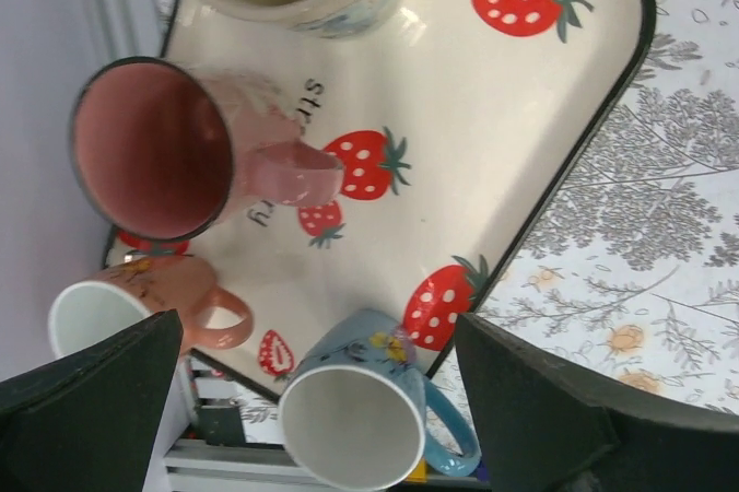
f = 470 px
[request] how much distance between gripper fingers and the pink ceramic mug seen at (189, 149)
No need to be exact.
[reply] 18 centimeters
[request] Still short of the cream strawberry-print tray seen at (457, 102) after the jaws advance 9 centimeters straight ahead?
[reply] yes
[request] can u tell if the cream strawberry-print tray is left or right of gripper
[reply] right
